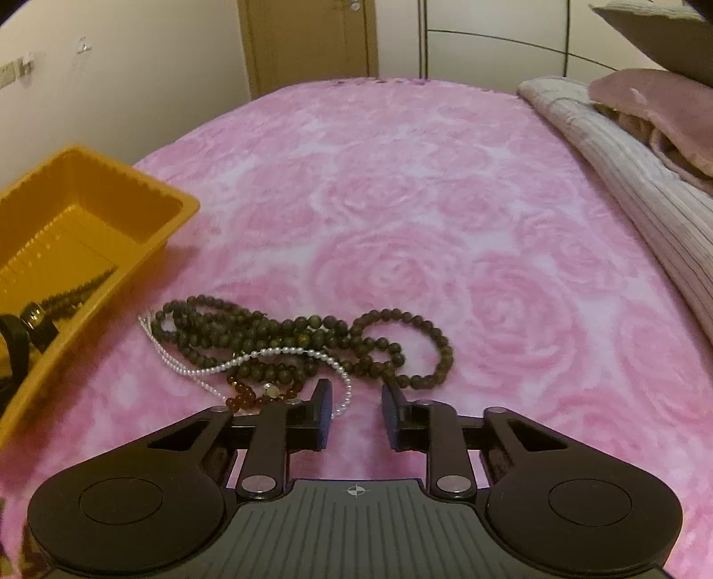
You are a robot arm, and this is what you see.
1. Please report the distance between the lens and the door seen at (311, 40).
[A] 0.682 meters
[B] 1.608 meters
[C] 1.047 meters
[B]
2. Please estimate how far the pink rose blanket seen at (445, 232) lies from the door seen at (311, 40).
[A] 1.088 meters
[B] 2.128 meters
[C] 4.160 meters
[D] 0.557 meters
[B]
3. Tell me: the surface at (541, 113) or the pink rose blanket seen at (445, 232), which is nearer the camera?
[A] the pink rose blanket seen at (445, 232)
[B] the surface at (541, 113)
[A]
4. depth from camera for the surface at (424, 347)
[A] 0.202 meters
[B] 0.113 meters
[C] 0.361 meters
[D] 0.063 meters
[A]
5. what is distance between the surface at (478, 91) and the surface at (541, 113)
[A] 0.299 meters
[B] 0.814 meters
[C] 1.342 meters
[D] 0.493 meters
[A]
